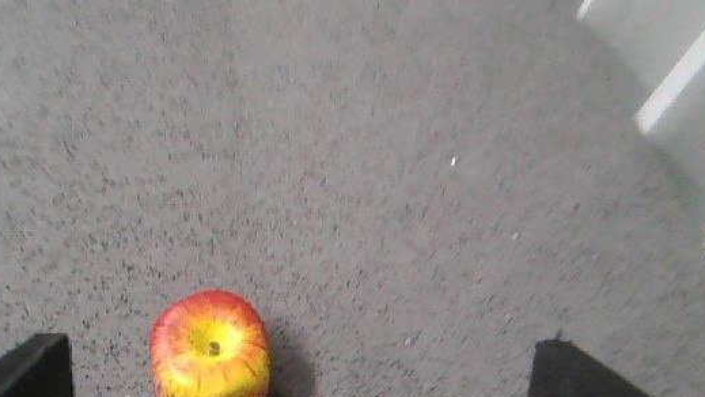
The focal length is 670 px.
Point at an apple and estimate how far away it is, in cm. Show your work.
Position in the image: (207, 341)
Endpoints: (153, 373), (268, 350)
Size in the image = √((268 − 153)² + (373 − 350)²) = 117 px
Real size ≈ 6.0 cm
Depth = focal length × real size / size in the image = 670 × 6.0 / 117 = 34.4 cm
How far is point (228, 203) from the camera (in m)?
0.475
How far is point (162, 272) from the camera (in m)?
0.437
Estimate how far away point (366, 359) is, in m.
0.428
